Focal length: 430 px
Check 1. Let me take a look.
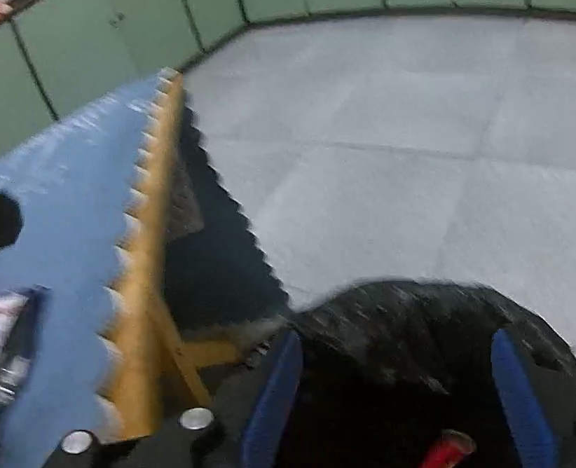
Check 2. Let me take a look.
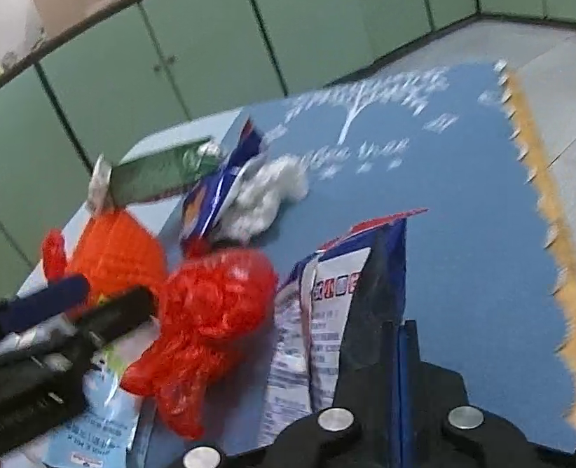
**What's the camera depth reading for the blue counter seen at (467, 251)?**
Roughly 24.1 cm

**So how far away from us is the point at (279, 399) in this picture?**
Roughly 16.2 cm

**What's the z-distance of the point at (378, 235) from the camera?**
Roughly 12.1 cm

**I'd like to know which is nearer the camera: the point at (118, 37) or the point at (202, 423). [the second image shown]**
The point at (202, 423)

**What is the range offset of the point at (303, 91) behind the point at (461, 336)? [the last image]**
Roughly 166.3 cm

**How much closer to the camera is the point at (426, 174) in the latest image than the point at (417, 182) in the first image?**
68.3 cm

